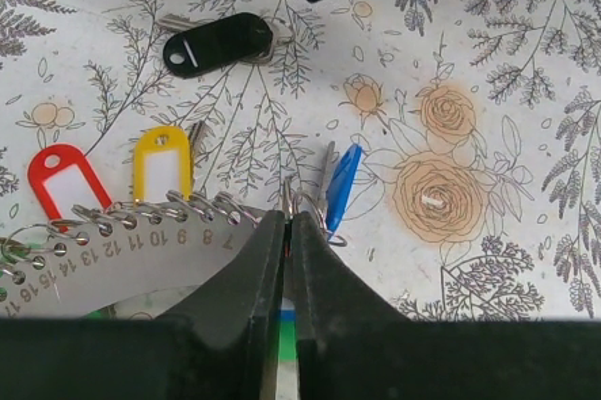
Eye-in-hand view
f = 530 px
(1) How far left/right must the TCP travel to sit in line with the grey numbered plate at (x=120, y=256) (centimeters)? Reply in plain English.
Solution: Something like 5.0 cm left.
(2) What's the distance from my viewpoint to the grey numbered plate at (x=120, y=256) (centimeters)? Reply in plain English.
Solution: Its depth is about 15.8 cm.
